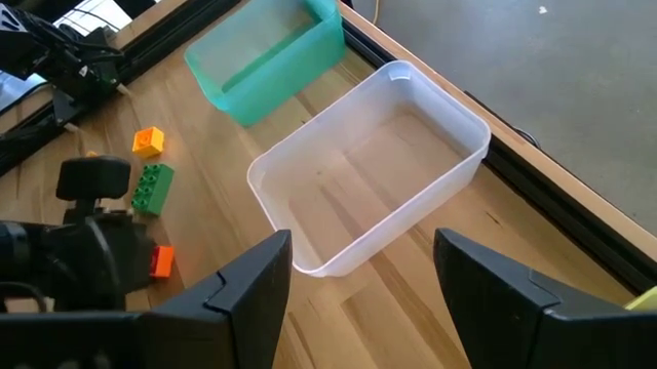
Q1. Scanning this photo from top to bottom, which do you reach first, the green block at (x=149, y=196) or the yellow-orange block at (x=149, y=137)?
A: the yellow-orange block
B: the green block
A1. A

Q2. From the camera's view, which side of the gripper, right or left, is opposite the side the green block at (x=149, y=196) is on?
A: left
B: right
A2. B

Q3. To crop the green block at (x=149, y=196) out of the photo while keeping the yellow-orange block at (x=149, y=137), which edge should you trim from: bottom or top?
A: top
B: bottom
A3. B

